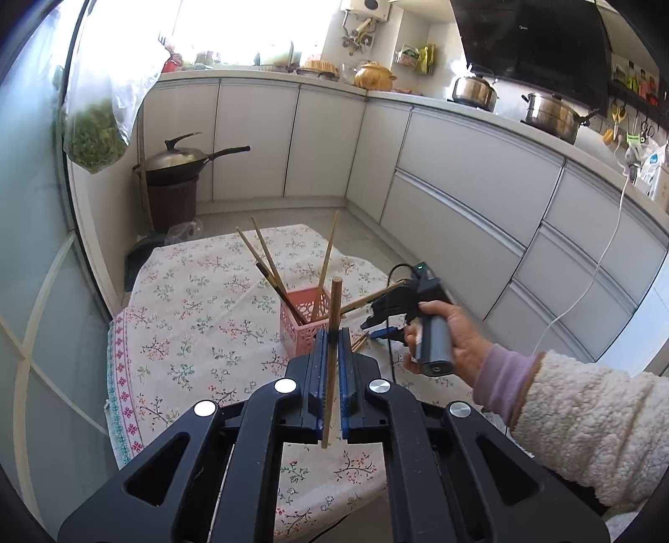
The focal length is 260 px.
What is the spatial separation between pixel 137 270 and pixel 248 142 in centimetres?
81.1

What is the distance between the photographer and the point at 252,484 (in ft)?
0.13

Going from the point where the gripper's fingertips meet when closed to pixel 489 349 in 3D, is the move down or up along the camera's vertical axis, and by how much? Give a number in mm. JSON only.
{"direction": "down", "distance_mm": 54}

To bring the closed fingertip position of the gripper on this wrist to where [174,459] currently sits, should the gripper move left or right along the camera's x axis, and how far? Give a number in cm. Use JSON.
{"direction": "left", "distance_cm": 4.4}

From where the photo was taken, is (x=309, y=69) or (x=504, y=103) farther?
(x=309, y=69)

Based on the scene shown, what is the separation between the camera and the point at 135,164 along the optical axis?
85.8cm

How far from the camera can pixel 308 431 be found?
6.6cm

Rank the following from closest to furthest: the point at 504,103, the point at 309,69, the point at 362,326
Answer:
the point at 362,326, the point at 504,103, the point at 309,69

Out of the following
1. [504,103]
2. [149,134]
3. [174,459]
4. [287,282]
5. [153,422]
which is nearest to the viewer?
[174,459]

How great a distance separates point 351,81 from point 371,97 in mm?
332

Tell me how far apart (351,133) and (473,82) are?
30.11 inches

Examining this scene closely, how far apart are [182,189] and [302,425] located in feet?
3.60

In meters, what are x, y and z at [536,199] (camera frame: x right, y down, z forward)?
(0.630, -0.231, 0.596)

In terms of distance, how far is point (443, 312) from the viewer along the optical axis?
31.2cm

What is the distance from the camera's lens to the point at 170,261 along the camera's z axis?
52.6cm

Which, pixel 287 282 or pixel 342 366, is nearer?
pixel 342 366

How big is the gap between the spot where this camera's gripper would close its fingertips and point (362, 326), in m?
0.36

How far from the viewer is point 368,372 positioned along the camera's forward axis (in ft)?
0.30

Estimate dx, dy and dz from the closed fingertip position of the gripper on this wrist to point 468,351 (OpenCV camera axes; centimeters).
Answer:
(15.6, 5.7, 13.0)

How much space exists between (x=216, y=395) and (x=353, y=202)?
4.628 ft

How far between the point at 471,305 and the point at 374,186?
813 mm

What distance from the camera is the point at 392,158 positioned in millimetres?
1172

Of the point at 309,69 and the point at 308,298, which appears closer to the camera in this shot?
the point at 308,298

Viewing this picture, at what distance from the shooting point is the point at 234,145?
1.11 m

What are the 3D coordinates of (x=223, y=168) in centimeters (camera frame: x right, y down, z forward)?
(-57.1, -53.6, 116.6)

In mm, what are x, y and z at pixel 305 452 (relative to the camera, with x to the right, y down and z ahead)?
(-40, 241, 282)

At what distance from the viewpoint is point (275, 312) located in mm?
486
